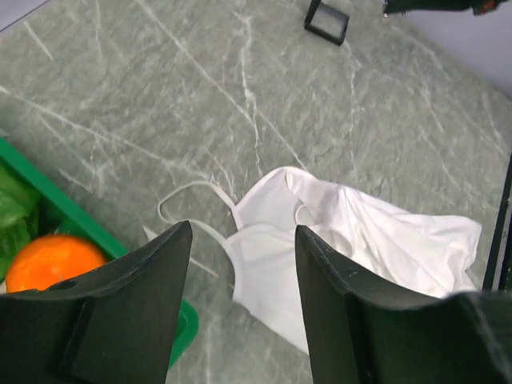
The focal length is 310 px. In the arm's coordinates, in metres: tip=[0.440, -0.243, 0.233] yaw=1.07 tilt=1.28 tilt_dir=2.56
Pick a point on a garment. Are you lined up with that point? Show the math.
Garment: at (422, 252)
Where the gripper would land if lowered straight down: (200, 282)
Error right in the picture ≈ 0.293 m
Error up in the picture ≈ 0.050 m
Picture right, in the arm's axes = (cos(yaw), sin(yaw)) = (cos(1.07), sin(1.07)) = (0.480, 0.877)
Picture up, in the arm's axes = (-sin(yaw), cos(yaw)) = (-0.877, 0.480)
Move = error right * picture right + error up * picture up = 0.293 * (0.480, 0.877) + 0.050 * (-0.877, 0.480) = (0.097, 0.281) m
New position = tip + move = (0.440, -0.243) + (0.097, 0.281) = (0.537, 0.038) m
Length of the move = sqrt(0.097^2 + 0.281^2) = 0.297 m
Lined up (within 0.02 m)? 0.297 >= 0.02, so no
